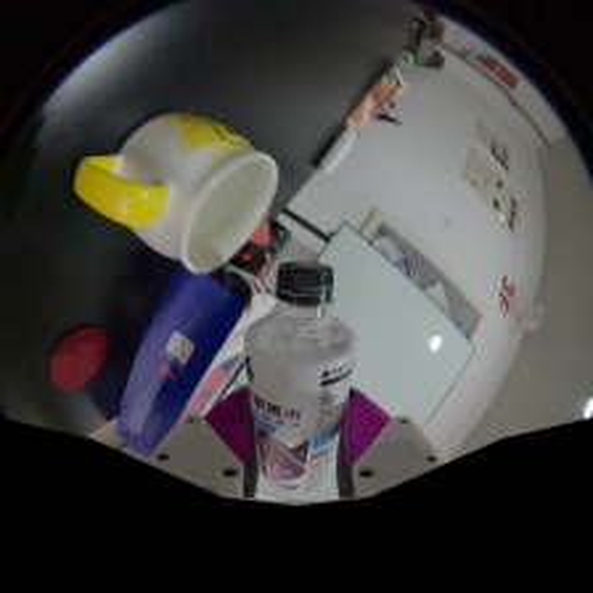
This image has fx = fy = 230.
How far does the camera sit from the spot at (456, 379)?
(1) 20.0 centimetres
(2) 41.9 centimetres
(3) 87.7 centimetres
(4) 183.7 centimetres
3
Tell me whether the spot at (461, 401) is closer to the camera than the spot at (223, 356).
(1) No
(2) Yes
1
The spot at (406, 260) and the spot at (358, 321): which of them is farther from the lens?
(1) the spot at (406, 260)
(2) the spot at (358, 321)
1
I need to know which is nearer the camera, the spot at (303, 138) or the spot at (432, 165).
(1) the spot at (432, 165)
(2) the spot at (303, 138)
2
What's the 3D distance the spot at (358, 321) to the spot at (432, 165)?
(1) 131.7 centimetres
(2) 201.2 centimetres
1
